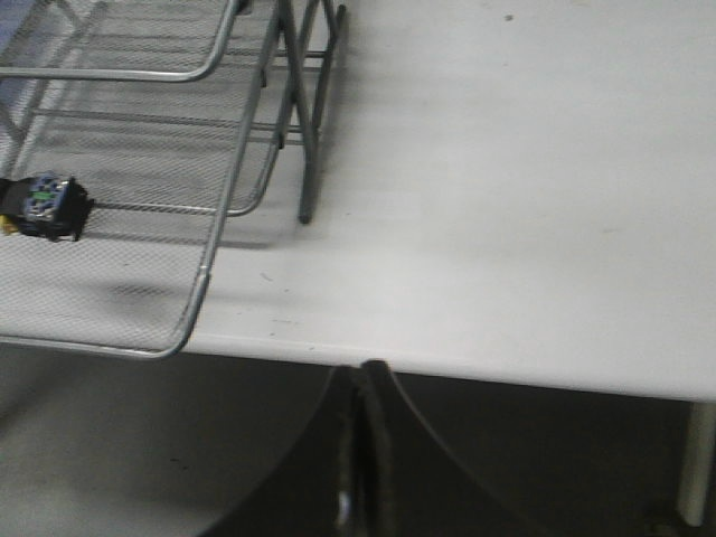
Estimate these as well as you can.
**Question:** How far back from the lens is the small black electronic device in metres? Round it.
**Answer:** 0.33m

